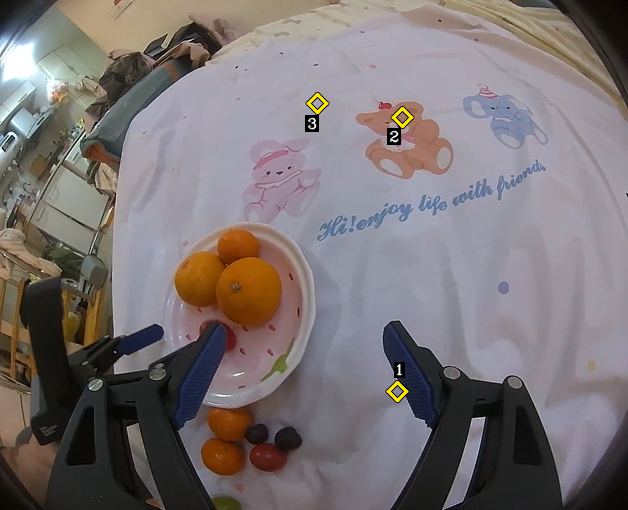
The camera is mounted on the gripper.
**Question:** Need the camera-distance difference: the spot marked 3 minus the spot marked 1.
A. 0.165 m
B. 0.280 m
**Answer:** A

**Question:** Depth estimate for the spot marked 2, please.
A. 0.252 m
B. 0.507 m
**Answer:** A

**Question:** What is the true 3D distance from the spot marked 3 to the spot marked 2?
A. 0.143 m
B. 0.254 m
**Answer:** A

